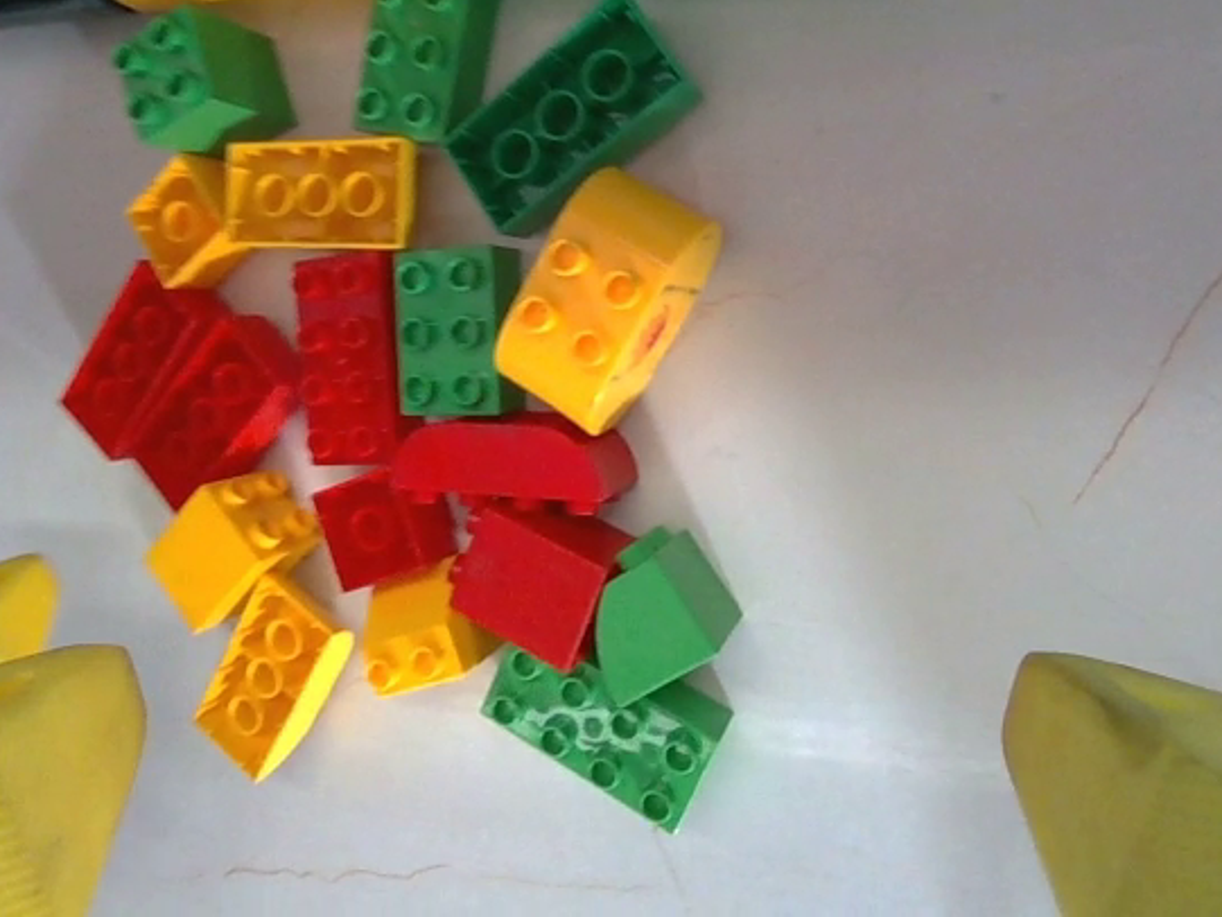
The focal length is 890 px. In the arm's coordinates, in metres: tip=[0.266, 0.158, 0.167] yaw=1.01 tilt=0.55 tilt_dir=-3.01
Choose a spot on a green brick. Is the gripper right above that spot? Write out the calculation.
Green brick: at (608, 739)
Spot straight below the gripper: (785, 474)
Error right in the picture: about -0.043 m
Error up in the picture: about -0.072 m
Picture right, in the arm's axes = (cos(yaw), sin(yaw)) = (cos(1.01), sin(1.01)) = (0.532, 0.847)
Picture up, in the arm's axes = (-sin(yaw), cos(yaw)) = (-0.847, 0.532)
Move = error right * picture right + error up * picture up = -0.043 * (0.532, 0.847) + (-0.072) * (-0.847, 0.532) = (0.038, -0.075) m
Target = tip + move = (0.266, 0.158) + (0.038, -0.075) = (0.304, 0.083) m
Length of the move = sqrt(0.038^2 + (-0.075)^2) = 0.084 m
Lined up (within 0.02 m)? 0.084 >= 0.02, so no
